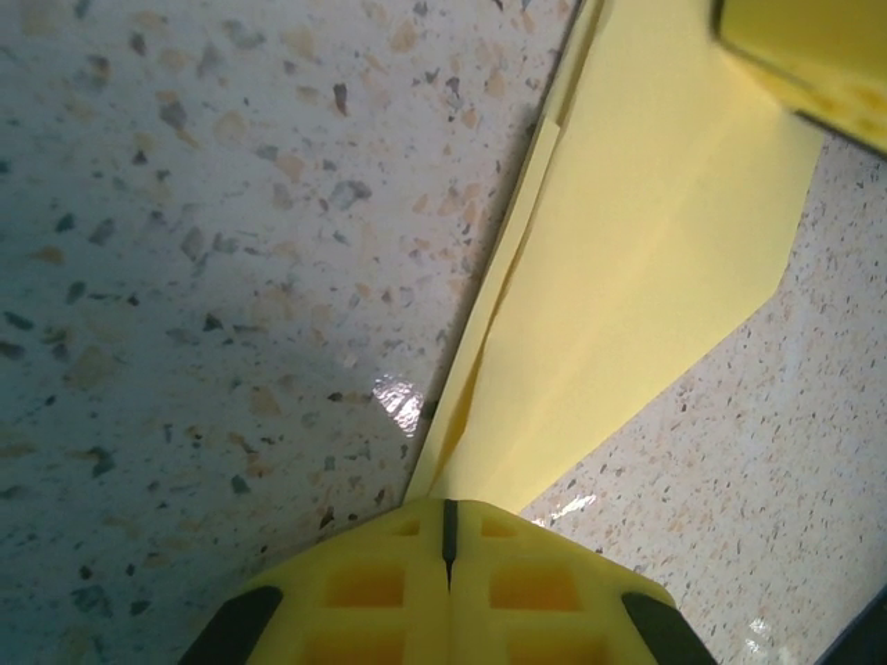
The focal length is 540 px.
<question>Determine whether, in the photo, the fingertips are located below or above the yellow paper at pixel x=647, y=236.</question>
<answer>below</answer>
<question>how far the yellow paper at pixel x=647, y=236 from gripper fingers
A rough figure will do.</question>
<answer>0.07 m</answer>
